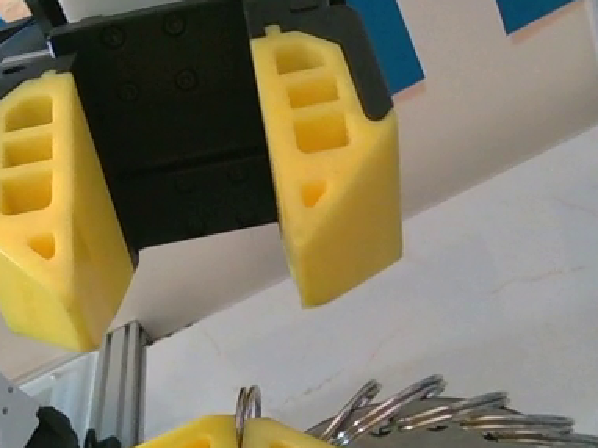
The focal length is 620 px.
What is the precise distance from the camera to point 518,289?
617mm

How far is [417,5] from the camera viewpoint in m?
0.734

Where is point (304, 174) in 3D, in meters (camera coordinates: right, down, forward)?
(0.001, -0.009, 0.112)

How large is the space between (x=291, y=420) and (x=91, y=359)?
1.181ft

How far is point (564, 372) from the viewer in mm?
524

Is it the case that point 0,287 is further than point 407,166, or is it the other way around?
point 407,166

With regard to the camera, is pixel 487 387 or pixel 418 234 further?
pixel 418 234

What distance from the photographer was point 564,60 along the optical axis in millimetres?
805

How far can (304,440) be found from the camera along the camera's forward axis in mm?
82

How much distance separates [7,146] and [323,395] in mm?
526

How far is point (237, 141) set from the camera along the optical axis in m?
0.172

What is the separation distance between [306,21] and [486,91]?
0.708 m

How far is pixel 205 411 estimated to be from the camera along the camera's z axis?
25.85 inches

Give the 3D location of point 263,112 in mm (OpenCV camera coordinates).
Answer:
(-7, -22, 124)

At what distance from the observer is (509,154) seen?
0.851 meters

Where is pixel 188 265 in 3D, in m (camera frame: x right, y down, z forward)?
(-0.151, 0.057, 0.829)

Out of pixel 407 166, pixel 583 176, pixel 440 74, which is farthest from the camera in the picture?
pixel 407 166

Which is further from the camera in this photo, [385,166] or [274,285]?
[274,285]

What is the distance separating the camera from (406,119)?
0.798 metres

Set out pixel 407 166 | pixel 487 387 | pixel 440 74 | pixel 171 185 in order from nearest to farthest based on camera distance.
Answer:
pixel 171 185
pixel 487 387
pixel 440 74
pixel 407 166

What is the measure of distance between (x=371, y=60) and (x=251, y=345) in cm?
61.3

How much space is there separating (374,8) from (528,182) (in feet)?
0.886

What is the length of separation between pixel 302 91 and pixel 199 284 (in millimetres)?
736
